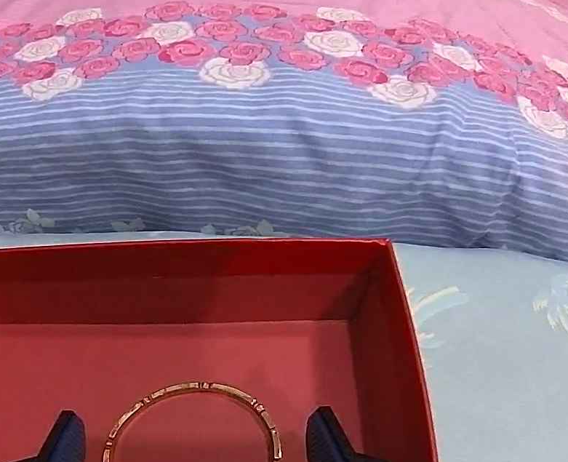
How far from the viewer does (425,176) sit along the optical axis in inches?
8.62

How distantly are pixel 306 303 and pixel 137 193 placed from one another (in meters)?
0.118

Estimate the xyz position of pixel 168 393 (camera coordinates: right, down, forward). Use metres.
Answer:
(-0.041, 0.058, 0.150)

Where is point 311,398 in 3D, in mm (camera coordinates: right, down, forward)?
(11, 59, 154)

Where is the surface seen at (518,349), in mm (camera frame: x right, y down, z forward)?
(105, 46, 174)

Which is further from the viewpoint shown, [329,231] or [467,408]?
[329,231]

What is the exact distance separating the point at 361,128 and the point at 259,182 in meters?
0.058

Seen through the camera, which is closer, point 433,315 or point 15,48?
point 433,315

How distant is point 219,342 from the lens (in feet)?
0.545

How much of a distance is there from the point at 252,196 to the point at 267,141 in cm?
3.1

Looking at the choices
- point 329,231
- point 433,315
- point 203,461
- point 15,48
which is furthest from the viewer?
point 15,48

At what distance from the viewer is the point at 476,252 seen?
0.697ft

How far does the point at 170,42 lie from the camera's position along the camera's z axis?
263 mm

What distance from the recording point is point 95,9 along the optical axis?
0.306 metres

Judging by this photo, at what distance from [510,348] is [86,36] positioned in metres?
0.312

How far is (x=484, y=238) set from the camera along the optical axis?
230 millimetres

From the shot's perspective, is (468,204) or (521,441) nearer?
(521,441)

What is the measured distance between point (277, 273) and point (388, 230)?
100mm

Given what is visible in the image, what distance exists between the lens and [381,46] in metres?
0.275

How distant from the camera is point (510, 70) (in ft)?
0.932

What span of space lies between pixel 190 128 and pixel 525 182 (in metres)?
0.176

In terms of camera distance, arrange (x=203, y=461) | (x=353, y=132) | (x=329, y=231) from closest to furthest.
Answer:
1. (x=203, y=461)
2. (x=353, y=132)
3. (x=329, y=231)

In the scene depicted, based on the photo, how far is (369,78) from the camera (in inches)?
9.62
